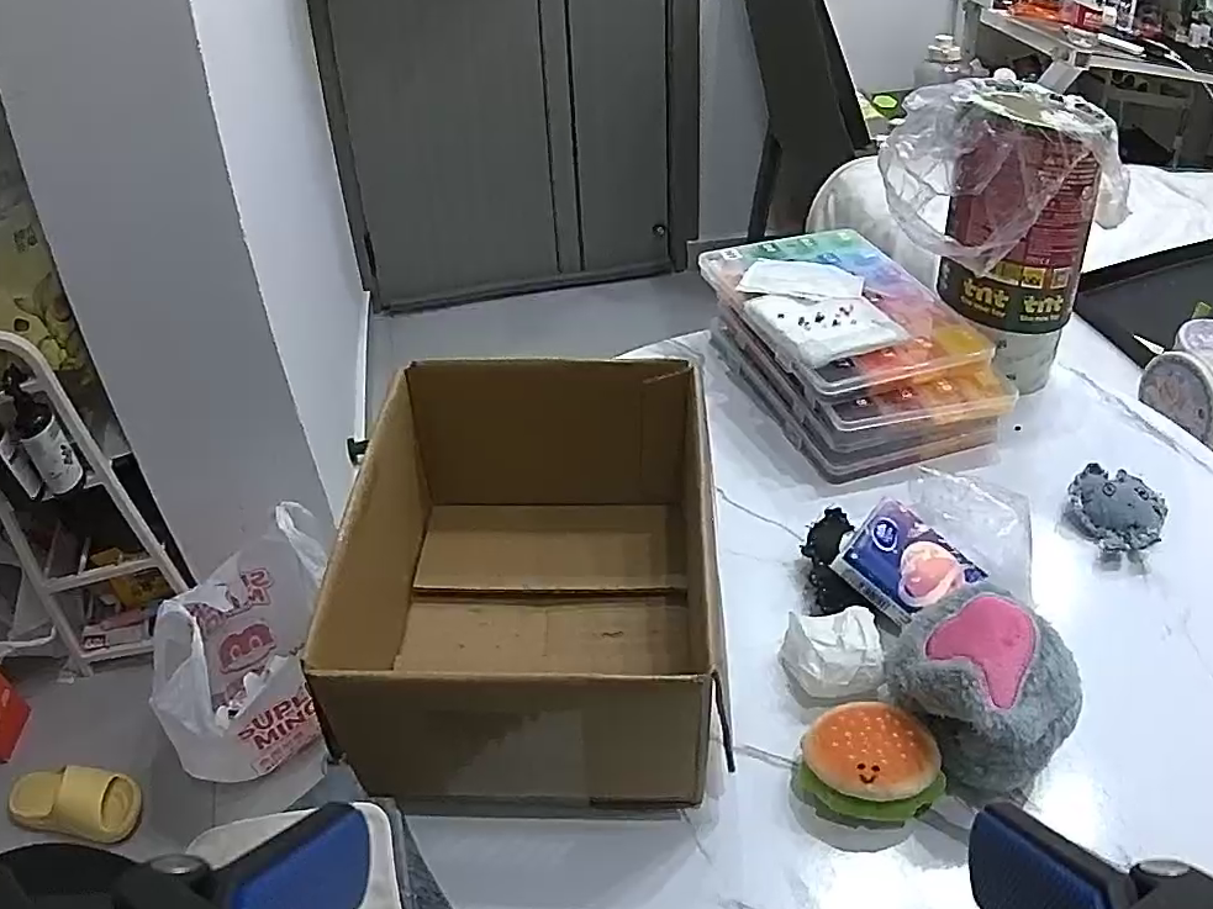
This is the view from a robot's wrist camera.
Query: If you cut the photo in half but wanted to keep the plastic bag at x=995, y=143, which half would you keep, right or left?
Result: right
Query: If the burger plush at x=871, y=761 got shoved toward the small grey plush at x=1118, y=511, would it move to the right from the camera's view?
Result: yes
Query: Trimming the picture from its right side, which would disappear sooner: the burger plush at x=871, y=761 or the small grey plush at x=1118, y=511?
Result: the small grey plush
